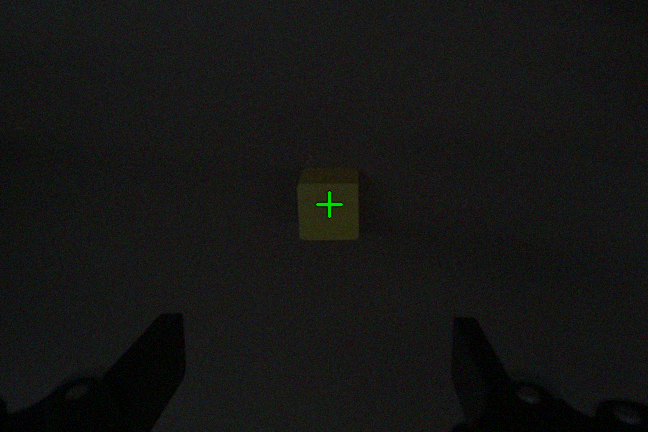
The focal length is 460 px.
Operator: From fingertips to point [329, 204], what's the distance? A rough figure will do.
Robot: 21 centimetres
